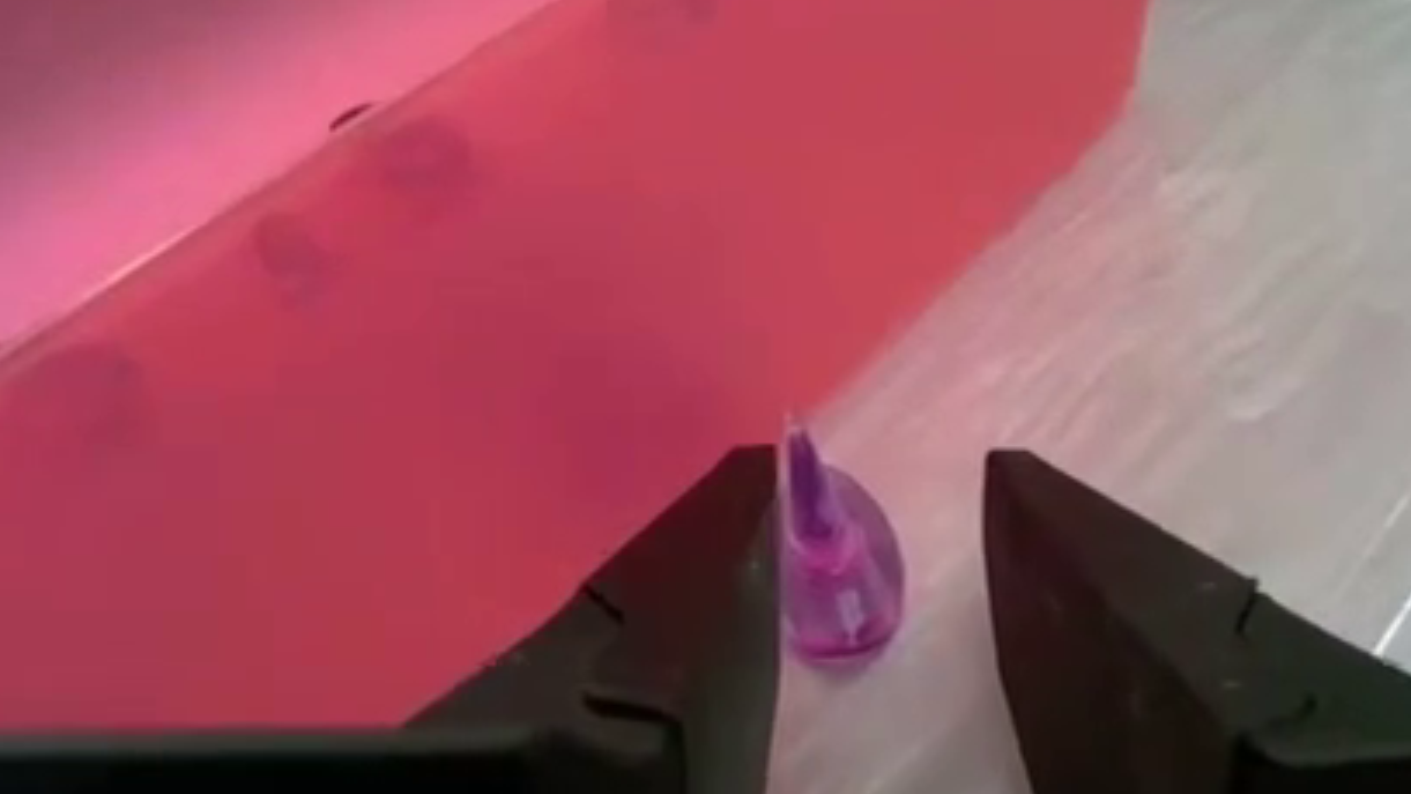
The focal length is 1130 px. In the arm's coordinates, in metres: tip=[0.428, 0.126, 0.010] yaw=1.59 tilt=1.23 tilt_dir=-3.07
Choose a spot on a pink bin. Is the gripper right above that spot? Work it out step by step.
Pink bin: pixel (400, 341)
Going straight down, the gripper lands at: (896, 565)
Gap right in the picture ≈ -0.032 m
Gap up in the picture ≈ -0.013 m (measured parallel to the ground, though from here the point appears above the landing spot)
Picture right, in the arm's axes = (cos(yaw), sin(yaw)) = (cos(1.59), sin(1.59)) = (-0.019, 1.000)
Picture up, in the arm's axes = (-sin(yaw), cos(yaw)) = (-1.000, -0.019)
Move = gap right × picture right + gap up × picture up = -0.032 × (-0.019, 1.000) + (-0.013) × (-1.000, -0.019) = (0.014, -0.032) m
New position = tip + move = (0.428, 0.126) + (0.014, -0.032) = (0.442, 0.094) m
Length of the move = √(0.014² + (-0.032)²) = 0.035 m
Lined up (within 0.02 m)? 0.035 ≥ 0.02, so no
